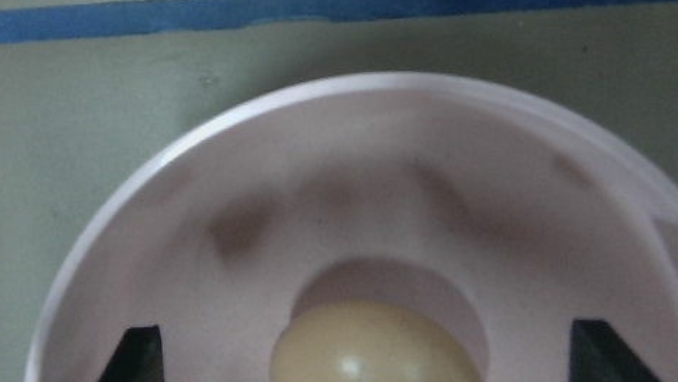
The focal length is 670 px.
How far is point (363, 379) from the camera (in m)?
0.165
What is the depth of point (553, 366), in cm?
18.6
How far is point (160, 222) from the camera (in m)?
0.166
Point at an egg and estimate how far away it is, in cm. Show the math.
Pixel: (377, 381)
Opposite edges: (271, 372), (475, 372)
Apparent size = 475 - 271 = 204 px
Real size: about 5.4 cm
Distance = focal length * real size / apparent size = 670 * 5.4 / 204 = 17.7 cm
